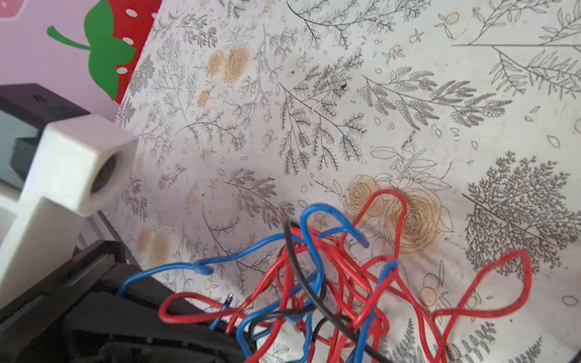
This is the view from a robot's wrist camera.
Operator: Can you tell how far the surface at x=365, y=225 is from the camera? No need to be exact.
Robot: About 9 inches.
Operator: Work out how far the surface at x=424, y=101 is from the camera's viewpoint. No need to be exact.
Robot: About 9 inches.
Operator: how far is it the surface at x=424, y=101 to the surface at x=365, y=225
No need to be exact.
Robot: About 3 inches.
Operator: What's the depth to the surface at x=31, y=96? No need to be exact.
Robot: About 6 inches.
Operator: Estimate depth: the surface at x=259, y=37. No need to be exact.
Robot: About 15 inches.
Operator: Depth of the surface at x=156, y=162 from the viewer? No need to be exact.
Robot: About 18 inches.
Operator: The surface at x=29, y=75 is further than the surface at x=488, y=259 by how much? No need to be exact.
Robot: About 16 inches.
